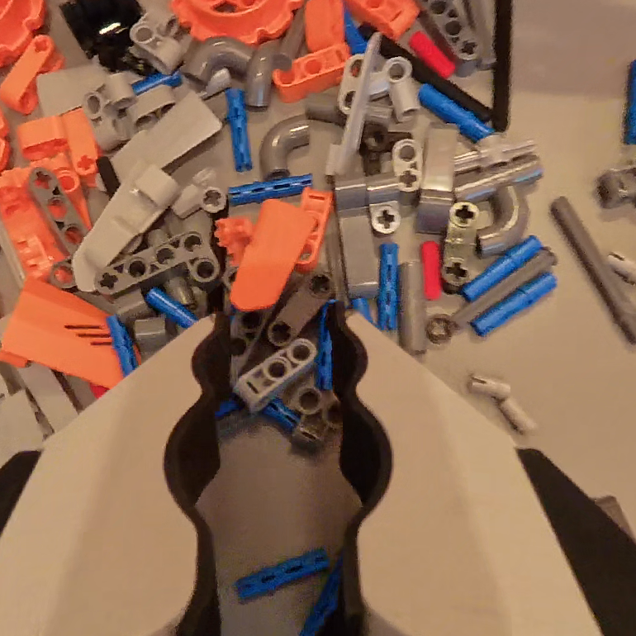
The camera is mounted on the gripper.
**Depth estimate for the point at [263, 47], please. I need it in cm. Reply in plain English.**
The camera is separated from the point at [263, 47] by 19.6 centimetres.

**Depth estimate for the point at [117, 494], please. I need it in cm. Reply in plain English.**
The camera is separated from the point at [117, 494] by 8.2 centimetres.

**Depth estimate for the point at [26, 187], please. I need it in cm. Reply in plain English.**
The camera is separated from the point at [26, 187] by 18.5 centimetres.

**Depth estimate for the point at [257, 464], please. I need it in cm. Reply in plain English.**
The camera is separated from the point at [257, 464] by 17.2 centimetres.

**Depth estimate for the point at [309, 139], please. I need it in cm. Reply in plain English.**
The camera is separated from the point at [309, 139] by 19.4 centimetres.

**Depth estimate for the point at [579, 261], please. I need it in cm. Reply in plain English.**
The camera is separated from the point at [579, 261] by 18.3 centimetres.

